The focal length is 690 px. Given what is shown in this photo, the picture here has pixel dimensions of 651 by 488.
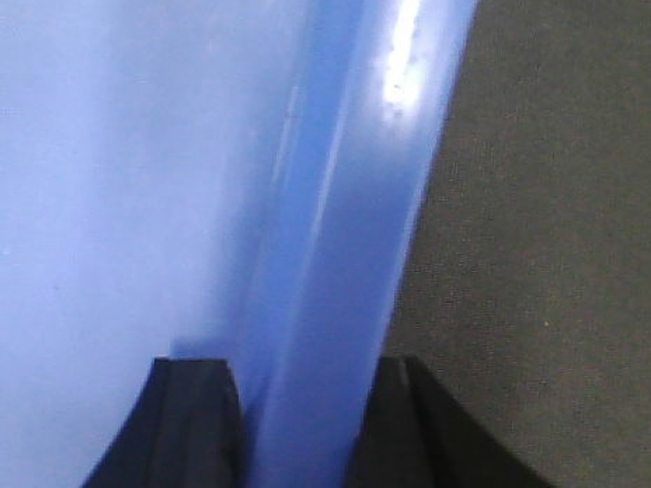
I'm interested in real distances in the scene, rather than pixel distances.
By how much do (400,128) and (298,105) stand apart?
0.04 meters

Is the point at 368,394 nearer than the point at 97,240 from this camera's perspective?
Yes

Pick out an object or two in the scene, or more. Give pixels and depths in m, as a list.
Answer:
- blue tray (44, 157): 0.125 m

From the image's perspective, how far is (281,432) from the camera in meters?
0.10

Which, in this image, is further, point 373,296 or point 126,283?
point 126,283

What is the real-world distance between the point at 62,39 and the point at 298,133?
46 millimetres

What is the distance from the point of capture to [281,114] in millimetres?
129

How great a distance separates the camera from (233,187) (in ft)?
0.43

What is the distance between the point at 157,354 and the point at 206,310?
0.043 ft

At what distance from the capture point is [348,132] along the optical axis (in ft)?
0.32

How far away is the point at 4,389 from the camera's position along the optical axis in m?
0.13

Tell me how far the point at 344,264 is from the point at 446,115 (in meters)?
0.07

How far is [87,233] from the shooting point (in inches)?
5.08

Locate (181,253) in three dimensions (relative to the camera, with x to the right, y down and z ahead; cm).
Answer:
(-2.8, 0.2, 13.2)

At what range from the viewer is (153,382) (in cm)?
10.0

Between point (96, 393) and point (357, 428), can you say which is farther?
point (96, 393)

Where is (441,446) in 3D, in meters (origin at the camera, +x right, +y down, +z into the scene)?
(0.014, 0.024, 0.085)

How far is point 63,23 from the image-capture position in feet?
0.40
